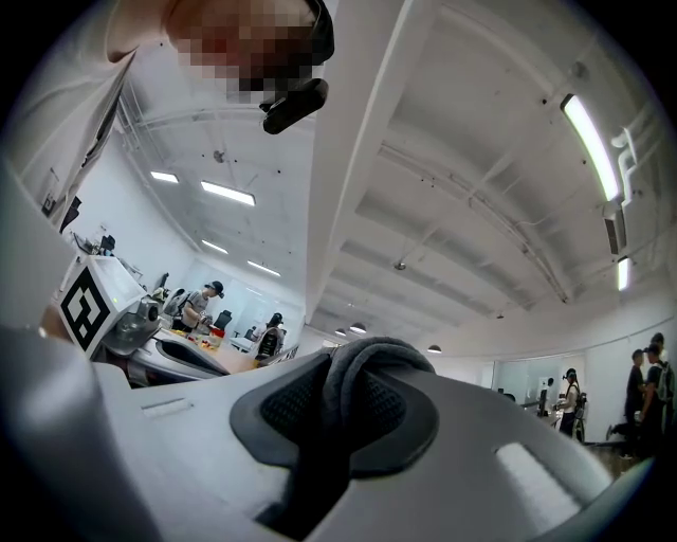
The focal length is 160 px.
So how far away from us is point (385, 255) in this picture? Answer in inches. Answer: 147.5 inches
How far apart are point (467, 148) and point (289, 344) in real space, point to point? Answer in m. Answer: 6.637 metres
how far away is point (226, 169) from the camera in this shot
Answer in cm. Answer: 258.8 centimetres
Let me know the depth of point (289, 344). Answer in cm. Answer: 541.2 centimetres
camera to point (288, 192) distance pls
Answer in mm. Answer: 2841 millimetres
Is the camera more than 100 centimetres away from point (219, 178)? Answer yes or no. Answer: Yes
